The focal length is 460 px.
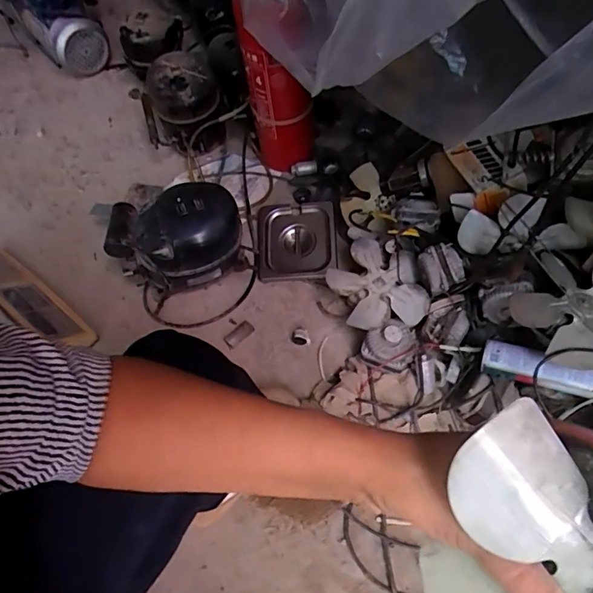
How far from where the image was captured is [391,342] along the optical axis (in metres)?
0.754

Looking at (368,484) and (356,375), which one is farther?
(356,375)

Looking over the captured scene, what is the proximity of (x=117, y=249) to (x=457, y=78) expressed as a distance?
1.855ft

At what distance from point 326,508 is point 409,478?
1.639ft

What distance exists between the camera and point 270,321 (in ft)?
2.817

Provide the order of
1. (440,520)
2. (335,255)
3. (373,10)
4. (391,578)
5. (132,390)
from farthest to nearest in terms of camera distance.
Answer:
1. (335,255)
2. (391,578)
3. (373,10)
4. (132,390)
5. (440,520)

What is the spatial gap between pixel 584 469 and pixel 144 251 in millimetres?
656

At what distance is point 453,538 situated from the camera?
0.789ft

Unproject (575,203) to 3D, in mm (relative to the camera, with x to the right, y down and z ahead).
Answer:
(404, -135, 669)

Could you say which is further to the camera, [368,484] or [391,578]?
[391,578]

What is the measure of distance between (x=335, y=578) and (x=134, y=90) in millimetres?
1073

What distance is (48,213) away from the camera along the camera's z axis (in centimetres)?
96.8

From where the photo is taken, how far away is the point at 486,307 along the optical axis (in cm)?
71.5

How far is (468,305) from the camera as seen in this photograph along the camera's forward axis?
2.492 ft

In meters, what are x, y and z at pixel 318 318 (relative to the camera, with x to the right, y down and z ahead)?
(0.041, 0.041, 0.853)

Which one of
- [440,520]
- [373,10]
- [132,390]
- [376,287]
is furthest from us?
[376,287]

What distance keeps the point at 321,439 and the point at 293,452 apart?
0.059 feet

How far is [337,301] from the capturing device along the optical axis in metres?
0.861

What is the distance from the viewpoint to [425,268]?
0.779 m

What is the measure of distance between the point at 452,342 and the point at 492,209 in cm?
22.5

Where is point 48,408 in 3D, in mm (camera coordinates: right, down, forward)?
(-134, 60, 250)

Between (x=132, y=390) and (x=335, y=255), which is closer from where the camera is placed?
(x=132, y=390)

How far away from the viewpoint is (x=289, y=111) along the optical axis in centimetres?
87.8
